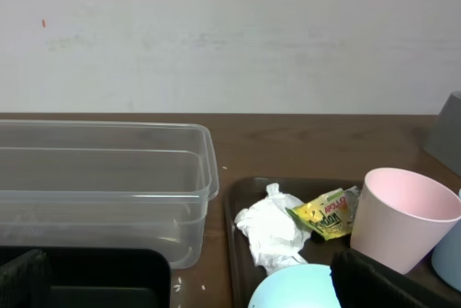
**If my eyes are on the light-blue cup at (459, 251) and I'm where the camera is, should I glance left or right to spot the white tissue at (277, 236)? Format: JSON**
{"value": "left"}

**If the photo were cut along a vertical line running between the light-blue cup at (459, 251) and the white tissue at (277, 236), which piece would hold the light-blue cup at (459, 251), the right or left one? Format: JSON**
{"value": "right"}

